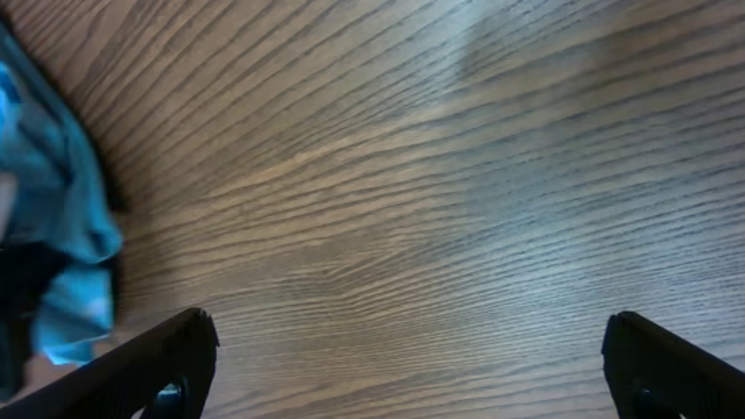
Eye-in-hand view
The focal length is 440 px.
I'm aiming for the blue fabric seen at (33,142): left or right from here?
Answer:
Left
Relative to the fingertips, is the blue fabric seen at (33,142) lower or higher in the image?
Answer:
Higher
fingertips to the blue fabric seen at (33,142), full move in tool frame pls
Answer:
23.4 centimetres to the left, then 2.4 centimetres down, then 18.1 centimetres forward
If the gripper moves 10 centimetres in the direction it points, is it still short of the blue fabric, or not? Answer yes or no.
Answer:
Yes
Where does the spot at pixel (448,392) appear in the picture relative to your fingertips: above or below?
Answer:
Below
